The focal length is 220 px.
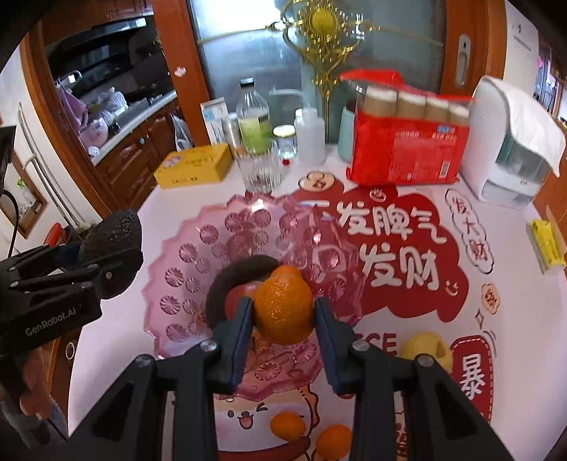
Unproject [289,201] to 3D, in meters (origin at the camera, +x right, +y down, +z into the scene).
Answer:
(0.009, -0.043, 0.320)

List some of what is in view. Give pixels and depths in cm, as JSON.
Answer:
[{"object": "red pack", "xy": [406, 155], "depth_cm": 36.0}]

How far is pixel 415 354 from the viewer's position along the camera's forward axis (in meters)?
0.180

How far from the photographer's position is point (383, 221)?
366 mm

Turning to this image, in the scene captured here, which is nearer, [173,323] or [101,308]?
[173,323]

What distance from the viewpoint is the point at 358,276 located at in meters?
0.231

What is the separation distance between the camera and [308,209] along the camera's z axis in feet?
1.008

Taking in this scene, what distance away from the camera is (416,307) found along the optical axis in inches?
10.28

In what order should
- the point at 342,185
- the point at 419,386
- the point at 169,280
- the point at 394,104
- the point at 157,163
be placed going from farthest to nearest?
the point at 157,163
the point at 342,185
the point at 394,104
the point at 169,280
the point at 419,386

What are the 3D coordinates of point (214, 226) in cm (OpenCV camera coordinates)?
(-10.7, -0.7, 33.3)

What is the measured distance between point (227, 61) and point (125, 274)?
550 mm

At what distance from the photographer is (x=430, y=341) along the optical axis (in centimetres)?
18.2

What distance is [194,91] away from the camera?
468 mm

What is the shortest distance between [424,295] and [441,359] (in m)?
0.120

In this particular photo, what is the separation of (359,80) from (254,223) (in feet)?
0.982

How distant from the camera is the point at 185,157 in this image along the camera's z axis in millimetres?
499

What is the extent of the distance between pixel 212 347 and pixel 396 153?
0.415m

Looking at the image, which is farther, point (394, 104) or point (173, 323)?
point (394, 104)
